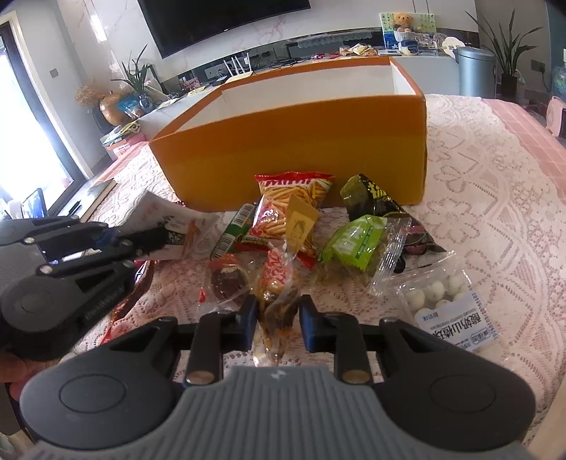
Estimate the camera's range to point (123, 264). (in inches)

5.1 inches.

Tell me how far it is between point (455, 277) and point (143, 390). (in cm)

21.0 centimetres.

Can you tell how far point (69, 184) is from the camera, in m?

2.188 metres.

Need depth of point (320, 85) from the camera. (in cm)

36.7 centimetres.

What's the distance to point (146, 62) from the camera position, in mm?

1708 millimetres.

